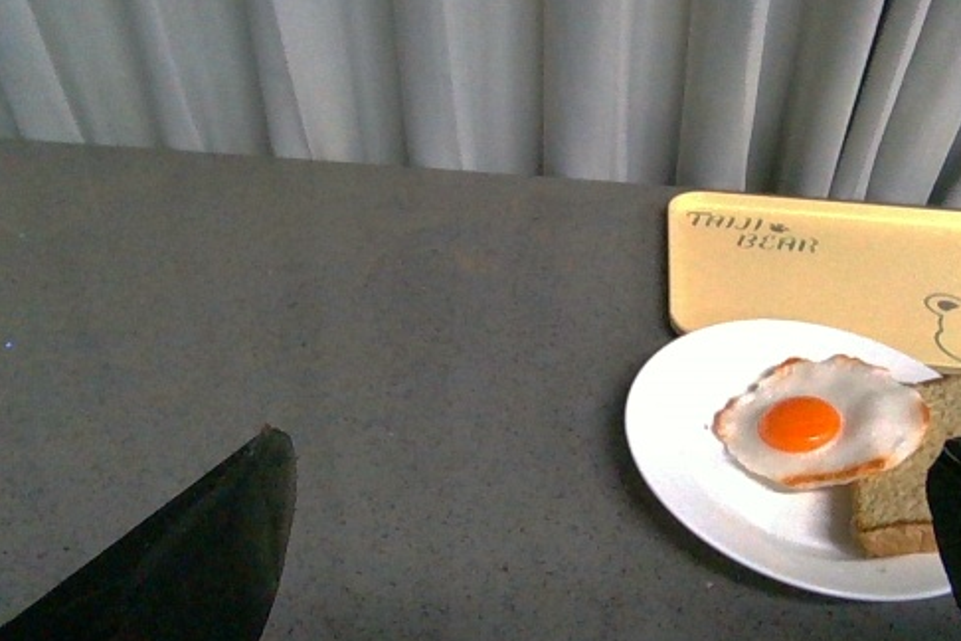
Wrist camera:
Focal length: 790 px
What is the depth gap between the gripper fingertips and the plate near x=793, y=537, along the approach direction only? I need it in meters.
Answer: About 0.197 m
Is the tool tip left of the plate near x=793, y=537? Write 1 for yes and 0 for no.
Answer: 1
